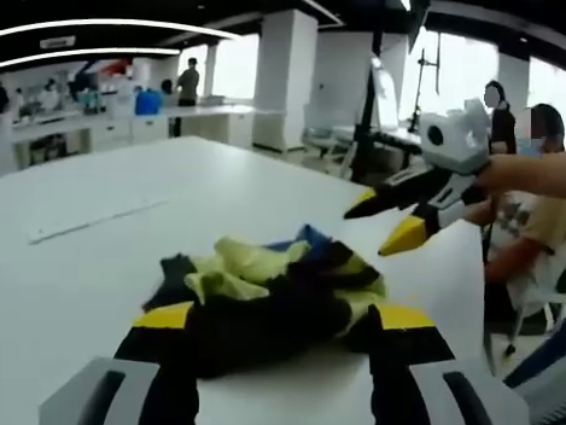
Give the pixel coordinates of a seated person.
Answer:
(544, 223)

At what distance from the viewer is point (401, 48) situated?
3.334m

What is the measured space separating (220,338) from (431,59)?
75.51 inches

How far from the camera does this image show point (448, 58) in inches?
114.99

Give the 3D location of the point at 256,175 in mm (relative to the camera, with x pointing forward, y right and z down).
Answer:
(674, -71, -98)

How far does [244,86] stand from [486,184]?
5.179 meters

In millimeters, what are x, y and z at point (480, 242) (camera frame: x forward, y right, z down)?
(423, 420, 69)

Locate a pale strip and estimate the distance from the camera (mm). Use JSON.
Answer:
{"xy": [98, 217], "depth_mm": 383}

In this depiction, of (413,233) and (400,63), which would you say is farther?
(400,63)

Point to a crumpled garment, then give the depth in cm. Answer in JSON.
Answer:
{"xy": [269, 287], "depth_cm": 21.1}

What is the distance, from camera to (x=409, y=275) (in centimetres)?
32.5

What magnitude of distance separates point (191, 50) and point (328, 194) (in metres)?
6.494

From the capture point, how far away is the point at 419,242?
0.212m

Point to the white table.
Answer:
[30,300]

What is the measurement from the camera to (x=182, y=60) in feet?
17.164

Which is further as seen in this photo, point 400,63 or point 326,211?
point 400,63

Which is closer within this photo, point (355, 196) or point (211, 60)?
point (355, 196)

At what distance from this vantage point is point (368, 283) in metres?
0.226

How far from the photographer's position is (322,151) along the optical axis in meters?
3.187

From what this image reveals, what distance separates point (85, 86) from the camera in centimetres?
368.5

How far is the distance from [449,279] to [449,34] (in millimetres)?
4570
